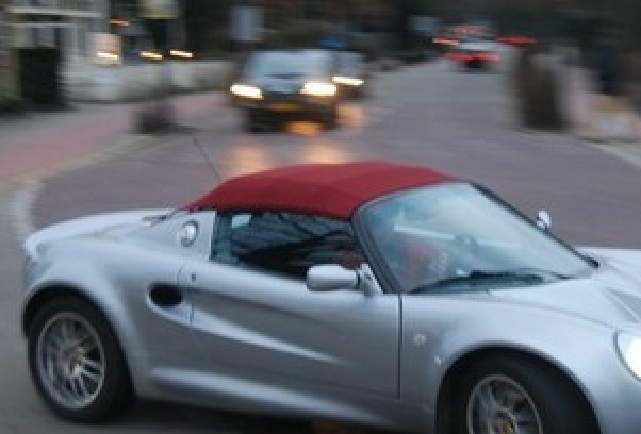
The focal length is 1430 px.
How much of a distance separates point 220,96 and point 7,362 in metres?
35.9

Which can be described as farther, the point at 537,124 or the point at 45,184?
the point at 537,124

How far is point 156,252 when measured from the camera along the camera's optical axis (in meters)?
7.01

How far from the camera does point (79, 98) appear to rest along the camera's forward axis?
39.0 metres

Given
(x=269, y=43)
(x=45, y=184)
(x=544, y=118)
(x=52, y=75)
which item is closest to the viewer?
(x=45, y=184)

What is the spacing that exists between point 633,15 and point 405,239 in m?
44.3

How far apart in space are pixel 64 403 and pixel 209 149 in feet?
56.6

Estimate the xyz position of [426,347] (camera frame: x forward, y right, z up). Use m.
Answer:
(5.92, 0.44, -0.54)

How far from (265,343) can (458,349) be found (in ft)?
3.52

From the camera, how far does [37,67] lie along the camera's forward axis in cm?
3477

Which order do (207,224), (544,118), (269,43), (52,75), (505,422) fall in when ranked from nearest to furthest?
1. (505,422)
2. (207,224)
3. (544,118)
4. (52,75)
5. (269,43)

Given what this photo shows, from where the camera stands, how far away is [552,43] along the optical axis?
63354 millimetres

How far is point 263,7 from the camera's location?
48715mm

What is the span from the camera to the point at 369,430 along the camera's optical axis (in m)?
6.69

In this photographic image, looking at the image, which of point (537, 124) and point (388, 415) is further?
point (537, 124)

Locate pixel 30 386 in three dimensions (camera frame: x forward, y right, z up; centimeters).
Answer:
(805, -162, -95)

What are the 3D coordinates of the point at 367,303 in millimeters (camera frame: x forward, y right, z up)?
(6159, 202, -371)

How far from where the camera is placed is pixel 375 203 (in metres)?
6.56

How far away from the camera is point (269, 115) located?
2831 centimetres

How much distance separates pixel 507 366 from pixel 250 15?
30.8 metres

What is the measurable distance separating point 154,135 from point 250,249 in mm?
21305

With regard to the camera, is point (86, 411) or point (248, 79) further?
point (248, 79)

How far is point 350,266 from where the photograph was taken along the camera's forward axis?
6297 millimetres
